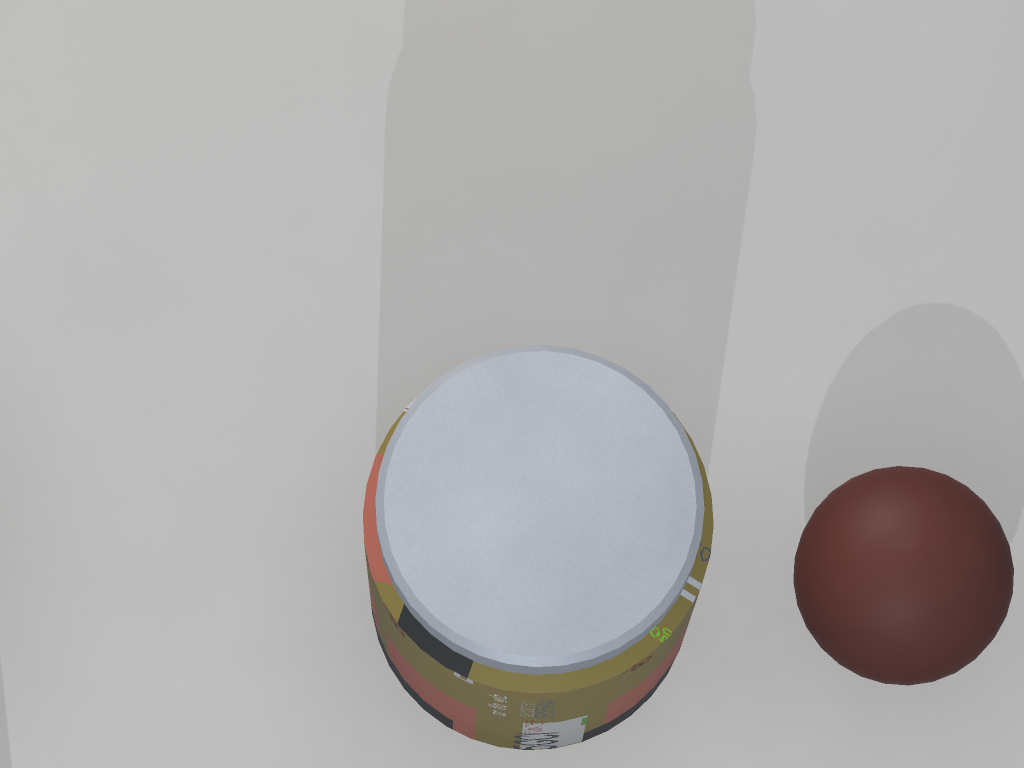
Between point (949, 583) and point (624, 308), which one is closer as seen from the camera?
point (949, 583)

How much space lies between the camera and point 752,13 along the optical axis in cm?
106.2

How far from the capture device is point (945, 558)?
38.17 inches

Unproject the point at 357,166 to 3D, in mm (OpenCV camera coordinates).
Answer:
(-42, -59, 1050)

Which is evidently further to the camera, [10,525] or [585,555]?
[10,525]

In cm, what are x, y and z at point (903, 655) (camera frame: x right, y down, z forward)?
(9.9, 6.9, 97.5)

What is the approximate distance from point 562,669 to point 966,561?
12.5 centimetres

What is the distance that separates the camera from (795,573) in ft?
3.258

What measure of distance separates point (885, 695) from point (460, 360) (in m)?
0.145

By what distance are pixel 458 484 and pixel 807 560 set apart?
120 mm

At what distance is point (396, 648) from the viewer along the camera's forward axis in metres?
0.961

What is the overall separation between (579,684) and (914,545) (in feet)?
0.346

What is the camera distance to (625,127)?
3.457ft

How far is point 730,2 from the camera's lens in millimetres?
1063

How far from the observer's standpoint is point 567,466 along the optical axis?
0.908 metres

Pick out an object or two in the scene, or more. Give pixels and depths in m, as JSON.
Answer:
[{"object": "ball", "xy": [903, 575], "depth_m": 0.968}]

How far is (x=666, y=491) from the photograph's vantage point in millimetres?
907

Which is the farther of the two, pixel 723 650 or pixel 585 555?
pixel 723 650
